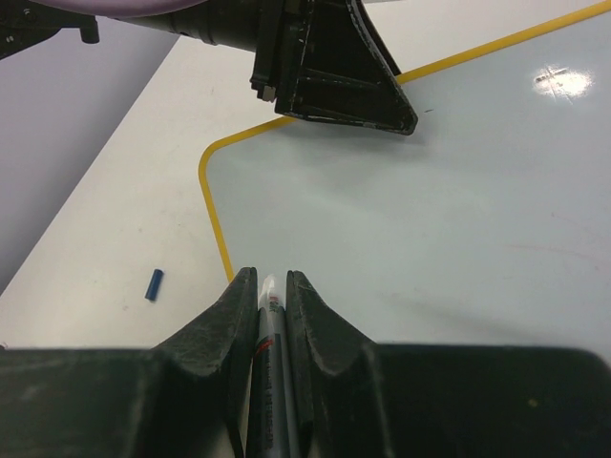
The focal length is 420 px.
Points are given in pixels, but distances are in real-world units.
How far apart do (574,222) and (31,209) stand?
0.790 metres

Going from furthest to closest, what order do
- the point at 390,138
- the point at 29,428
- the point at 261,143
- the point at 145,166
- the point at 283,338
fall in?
the point at 145,166 → the point at 261,143 → the point at 390,138 → the point at 283,338 → the point at 29,428

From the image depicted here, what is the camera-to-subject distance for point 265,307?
0.407ft

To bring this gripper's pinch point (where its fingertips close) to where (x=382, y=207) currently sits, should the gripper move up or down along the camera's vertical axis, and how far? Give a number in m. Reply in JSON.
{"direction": "up", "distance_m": 0.033}

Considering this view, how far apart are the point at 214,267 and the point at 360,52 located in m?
0.344

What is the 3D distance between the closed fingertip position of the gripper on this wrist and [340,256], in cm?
16.3

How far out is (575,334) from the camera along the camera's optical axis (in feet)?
0.897

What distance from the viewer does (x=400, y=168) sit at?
28.5cm

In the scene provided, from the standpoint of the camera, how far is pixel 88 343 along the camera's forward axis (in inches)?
20.87

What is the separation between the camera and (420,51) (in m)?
0.547

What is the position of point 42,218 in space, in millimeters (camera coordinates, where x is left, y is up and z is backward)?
(482, 20, -725)

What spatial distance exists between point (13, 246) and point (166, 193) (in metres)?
0.330

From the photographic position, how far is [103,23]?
733 mm

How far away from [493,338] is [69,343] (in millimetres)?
523

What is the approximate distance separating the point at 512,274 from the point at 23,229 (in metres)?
0.766

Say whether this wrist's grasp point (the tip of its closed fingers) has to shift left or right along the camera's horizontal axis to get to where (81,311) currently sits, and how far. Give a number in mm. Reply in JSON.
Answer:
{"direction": "left", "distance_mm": 304}

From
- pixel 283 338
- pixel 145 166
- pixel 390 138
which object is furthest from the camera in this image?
pixel 145 166

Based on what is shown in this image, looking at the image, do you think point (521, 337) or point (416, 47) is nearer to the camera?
point (521, 337)

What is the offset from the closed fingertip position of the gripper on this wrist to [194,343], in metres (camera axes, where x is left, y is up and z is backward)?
(0.009, -0.004, 0.069)

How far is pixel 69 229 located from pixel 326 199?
550 mm

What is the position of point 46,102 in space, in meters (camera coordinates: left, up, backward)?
(0.449, 0.219, -0.684)

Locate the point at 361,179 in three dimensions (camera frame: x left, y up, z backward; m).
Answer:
(-0.039, 0.035, -0.296)

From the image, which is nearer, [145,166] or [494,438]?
[494,438]

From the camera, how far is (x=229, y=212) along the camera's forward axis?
32.2 centimetres

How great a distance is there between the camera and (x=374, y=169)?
291 mm

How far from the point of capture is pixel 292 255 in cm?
31.2

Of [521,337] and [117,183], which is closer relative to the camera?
[521,337]
